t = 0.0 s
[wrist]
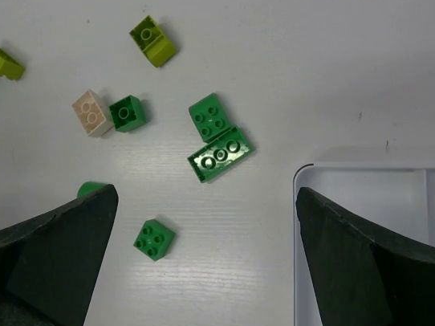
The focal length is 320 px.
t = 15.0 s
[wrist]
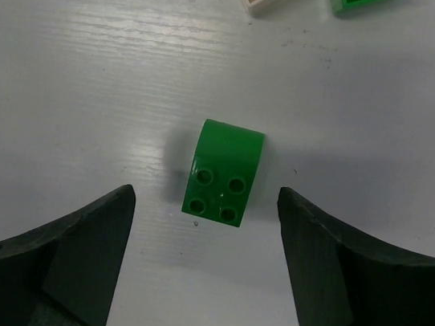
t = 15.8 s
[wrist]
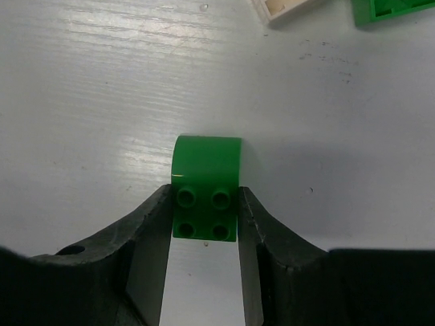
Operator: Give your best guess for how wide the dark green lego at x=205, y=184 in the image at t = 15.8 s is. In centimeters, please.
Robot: About 2.8 cm.
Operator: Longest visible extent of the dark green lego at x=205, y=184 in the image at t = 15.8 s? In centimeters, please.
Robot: About 4.6 cm.
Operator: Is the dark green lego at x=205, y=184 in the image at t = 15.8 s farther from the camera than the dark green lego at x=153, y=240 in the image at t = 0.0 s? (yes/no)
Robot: No.
